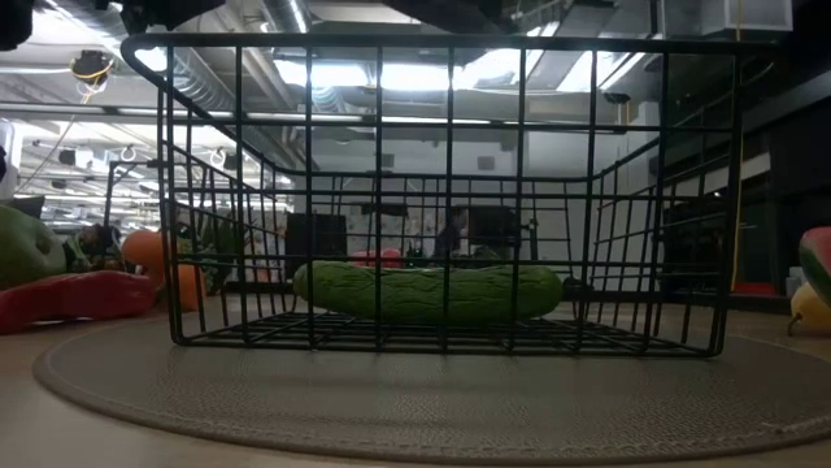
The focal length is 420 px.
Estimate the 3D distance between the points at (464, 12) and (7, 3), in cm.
42.7
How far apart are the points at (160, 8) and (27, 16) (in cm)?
12.3
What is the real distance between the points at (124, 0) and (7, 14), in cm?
9.7
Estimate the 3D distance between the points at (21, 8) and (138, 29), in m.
0.11
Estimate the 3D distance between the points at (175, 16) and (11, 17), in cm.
14.9
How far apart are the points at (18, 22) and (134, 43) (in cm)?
12.2
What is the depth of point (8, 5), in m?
0.39
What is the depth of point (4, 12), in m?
0.38
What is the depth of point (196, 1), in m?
0.51
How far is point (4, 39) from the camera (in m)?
0.40
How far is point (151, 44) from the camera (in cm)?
51.9
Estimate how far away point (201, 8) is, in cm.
51.4
